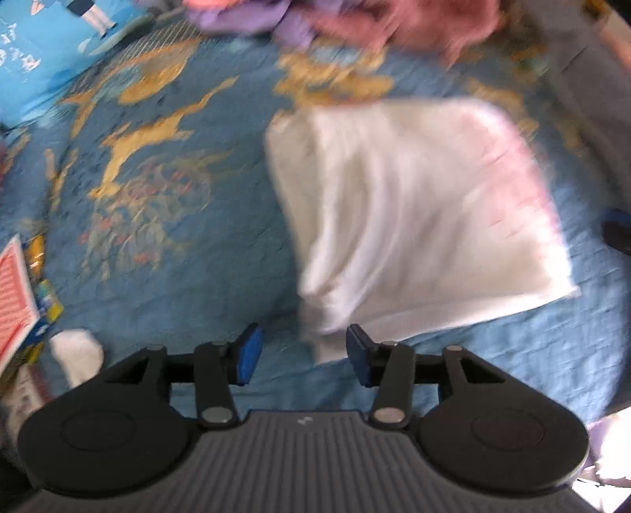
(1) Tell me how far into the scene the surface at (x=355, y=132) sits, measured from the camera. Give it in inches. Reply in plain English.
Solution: The surface at (x=355, y=132) sits 7.2in from the camera.
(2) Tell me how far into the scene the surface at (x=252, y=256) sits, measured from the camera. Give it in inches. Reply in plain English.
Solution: The surface at (x=252, y=256) sits 7.8in from the camera.
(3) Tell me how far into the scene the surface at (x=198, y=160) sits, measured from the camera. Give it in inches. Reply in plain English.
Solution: The surface at (x=198, y=160) sits 9.0in from the camera.
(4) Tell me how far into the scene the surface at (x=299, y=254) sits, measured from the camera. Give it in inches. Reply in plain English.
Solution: The surface at (x=299, y=254) sits 7.8in from the camera.
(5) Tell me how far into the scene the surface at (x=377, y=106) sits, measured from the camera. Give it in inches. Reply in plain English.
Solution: The surface at (x=377, y=106) sits 7.7in from the camera.
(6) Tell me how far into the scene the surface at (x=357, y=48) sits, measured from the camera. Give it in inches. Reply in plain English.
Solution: The surface at (x=357, y=48) sits 11.4in from the camera.
